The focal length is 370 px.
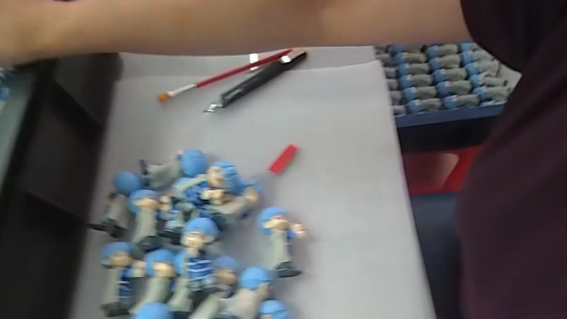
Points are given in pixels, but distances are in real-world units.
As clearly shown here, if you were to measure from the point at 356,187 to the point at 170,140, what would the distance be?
8.09 inches

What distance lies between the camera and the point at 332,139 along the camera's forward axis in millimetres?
395

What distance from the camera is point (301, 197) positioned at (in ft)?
1.202

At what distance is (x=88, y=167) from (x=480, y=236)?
0.371 metres

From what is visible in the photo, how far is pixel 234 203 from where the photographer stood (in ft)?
1.091

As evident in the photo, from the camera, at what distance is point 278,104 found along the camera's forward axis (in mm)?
413

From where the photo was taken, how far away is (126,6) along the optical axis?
0.273 meters

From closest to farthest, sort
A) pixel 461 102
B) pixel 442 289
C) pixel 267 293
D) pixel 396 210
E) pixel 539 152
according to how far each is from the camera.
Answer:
pixel 539 152
pixel 267 293
pixel 396 210
pixel 442 289
pixel 461 102

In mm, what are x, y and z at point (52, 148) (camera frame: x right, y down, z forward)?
(-219, -10, 350)

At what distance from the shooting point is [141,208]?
345 millimetres

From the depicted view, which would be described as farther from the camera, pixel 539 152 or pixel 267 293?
pixel 267 293

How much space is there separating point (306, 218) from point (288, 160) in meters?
0.064

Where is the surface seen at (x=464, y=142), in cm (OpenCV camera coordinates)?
(32.2, -3.1, 66.0)

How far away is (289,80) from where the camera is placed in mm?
427

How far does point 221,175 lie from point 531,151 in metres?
0.231

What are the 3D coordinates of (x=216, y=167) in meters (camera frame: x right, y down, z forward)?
(-0.060, 0.007, 0.329)

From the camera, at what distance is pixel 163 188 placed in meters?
0.371

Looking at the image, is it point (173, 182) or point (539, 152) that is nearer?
point (539, 152)

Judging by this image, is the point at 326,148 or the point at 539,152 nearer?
the point at 539,152

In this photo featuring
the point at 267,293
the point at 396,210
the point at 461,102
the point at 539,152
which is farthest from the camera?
the point at 461,102

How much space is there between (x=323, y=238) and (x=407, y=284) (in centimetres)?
8.3

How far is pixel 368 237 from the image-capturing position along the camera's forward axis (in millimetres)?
345

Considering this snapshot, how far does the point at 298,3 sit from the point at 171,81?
230 millimetres
